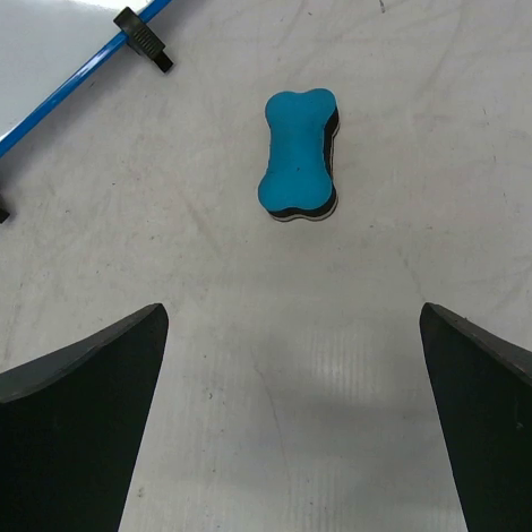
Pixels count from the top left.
What's the end-to-end length of the small blue eraser at [298, 183]? Answer in millimetres. Leave out the unit. -> 70
How wide is the small blue eraser at [298, 183], for grasping purposes? Answer in millimetres. Leave out the unit. -> 35
